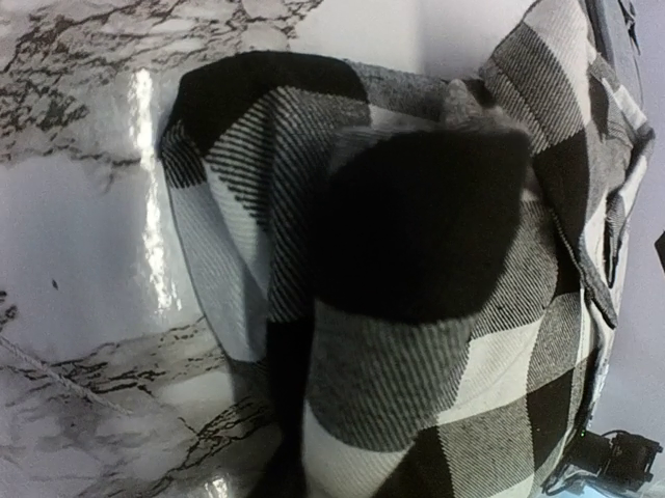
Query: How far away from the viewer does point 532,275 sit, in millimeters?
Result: 86
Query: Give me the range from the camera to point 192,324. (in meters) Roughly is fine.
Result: 0.07
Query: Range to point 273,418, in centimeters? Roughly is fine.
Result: 9
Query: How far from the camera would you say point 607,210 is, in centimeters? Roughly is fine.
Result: 13
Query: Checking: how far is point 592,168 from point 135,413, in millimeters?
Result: 139
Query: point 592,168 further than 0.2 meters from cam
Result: no
